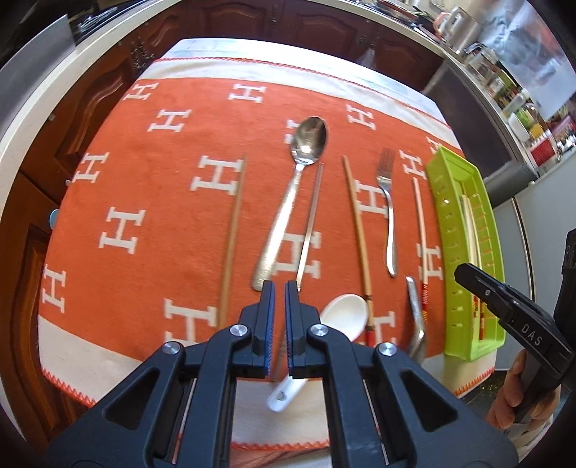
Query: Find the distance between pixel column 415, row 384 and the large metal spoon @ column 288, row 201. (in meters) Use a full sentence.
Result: The large metal spoon @ column 288, row 201 lies at a distance from pixel column 415, row 384 of about 0.192 meters.
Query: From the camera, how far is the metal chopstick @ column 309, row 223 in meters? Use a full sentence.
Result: The z-distance from the camera to the metal chopstick @ column 309, row 223 is 0.217 meters.
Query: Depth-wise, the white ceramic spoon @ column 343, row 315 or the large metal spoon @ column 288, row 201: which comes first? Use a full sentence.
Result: Comparing how far the white ceramic spoon @ column 343, row 315 and the large metal spoon @ column 288, row 201 are from the camera, the nearer is the white ceramic spoon.
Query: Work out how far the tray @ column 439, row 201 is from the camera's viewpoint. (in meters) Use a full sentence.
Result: In camera coordinates, the tray @ column 439, row 201 has a depth of 0.259 meters.
